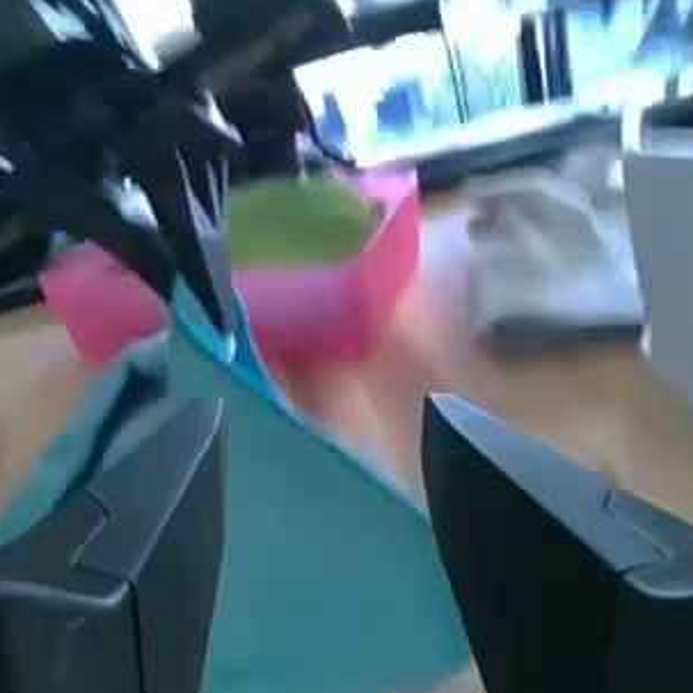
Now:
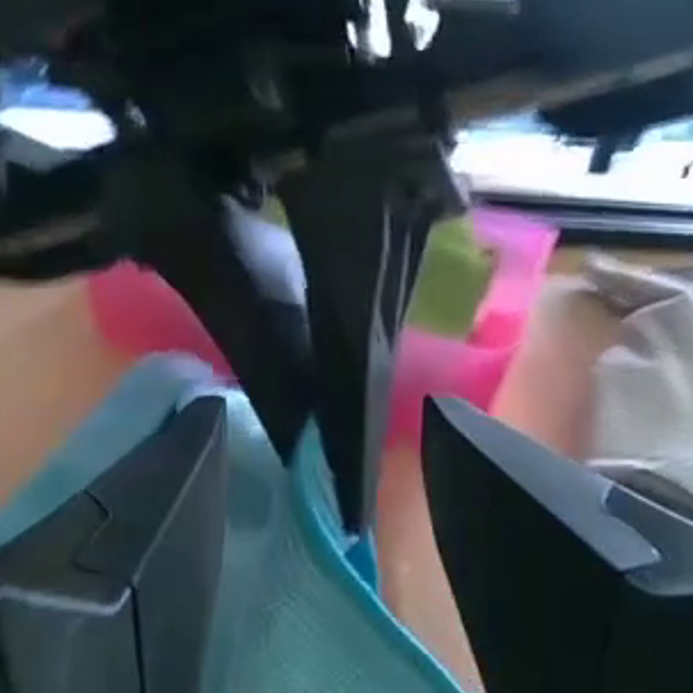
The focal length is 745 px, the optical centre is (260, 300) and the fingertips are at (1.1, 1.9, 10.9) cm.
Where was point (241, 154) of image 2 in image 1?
[97, 150]
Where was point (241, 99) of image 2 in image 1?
[82, 118]
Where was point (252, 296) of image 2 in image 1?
[131, 232]
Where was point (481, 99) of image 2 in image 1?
[217, 75]
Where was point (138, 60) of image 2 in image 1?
[17, 114]
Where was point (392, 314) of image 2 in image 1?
[211, 210]
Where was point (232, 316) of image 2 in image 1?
[126, 247]
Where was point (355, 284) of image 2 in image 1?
[176, 198]
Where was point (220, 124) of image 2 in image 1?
[76, 135]
